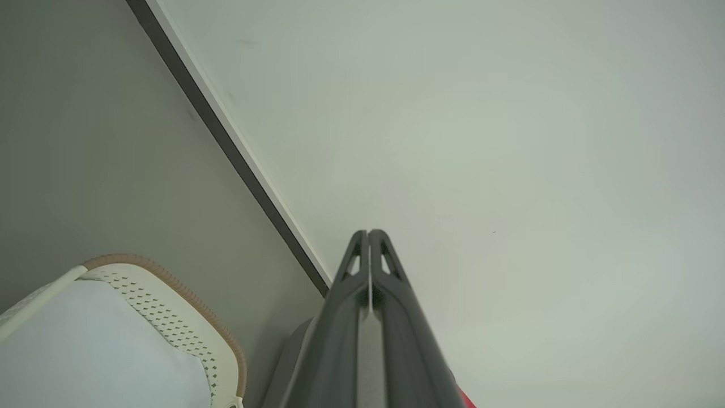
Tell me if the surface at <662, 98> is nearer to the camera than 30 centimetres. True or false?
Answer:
False.
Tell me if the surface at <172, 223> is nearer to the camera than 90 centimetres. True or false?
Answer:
True.
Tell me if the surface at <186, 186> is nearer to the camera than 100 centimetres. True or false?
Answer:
True.
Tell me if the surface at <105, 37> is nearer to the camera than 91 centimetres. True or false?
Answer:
True.
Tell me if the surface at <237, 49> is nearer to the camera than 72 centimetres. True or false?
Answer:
True.
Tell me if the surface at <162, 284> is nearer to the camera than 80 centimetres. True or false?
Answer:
True.
